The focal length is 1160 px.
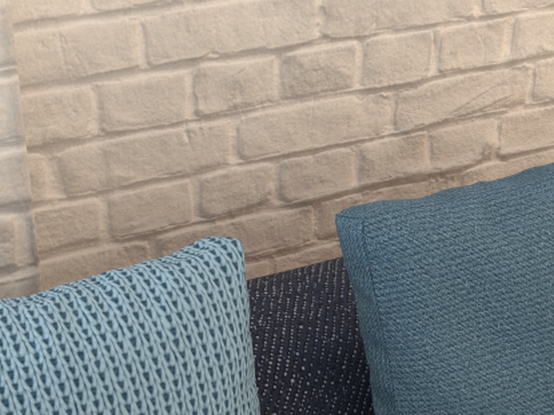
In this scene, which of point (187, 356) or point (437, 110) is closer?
point (187, 356)

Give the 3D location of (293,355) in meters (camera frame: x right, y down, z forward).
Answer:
(0.02, 0.16, 1.24)

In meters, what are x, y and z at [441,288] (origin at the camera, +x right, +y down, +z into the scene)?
(0.16, 0.08, 1.13)

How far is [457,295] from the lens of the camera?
3.74 feet

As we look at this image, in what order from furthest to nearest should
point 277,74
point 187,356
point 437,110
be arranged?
point 437,110
point 277,74
point 187,356

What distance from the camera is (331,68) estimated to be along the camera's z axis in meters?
1.66

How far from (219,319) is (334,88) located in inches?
27.6

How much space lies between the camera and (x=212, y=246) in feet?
3.52

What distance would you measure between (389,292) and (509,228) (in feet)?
0.45

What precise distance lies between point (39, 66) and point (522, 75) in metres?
0.76

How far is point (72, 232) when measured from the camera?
5.05 ft

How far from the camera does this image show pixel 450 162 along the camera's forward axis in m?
1.82

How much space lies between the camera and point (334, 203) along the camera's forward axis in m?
1.74

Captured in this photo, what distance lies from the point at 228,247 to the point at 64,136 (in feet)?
1.61

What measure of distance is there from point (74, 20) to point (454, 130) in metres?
0.63

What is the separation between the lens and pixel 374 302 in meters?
1.14

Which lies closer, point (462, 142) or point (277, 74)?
point (277, 74)

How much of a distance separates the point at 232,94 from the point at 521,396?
0.62 m

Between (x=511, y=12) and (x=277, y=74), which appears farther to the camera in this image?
(x=511, y=12)

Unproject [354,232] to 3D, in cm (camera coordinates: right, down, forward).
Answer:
(7, 3, 113)

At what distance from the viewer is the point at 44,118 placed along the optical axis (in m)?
1.47

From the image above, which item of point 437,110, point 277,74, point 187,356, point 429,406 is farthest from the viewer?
point 437,110

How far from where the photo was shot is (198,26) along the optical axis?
1533 millimetres
